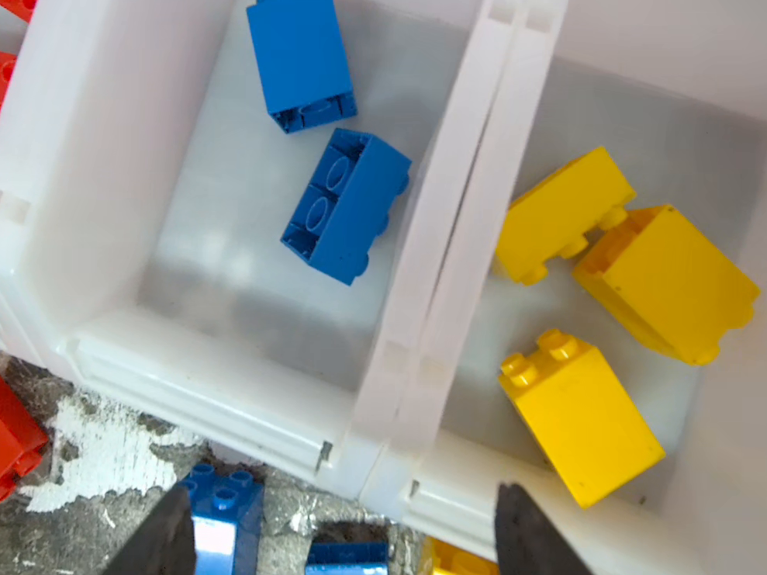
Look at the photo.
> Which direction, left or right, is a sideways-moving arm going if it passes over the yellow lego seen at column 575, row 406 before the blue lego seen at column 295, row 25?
left
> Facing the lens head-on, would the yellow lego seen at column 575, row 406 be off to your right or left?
left
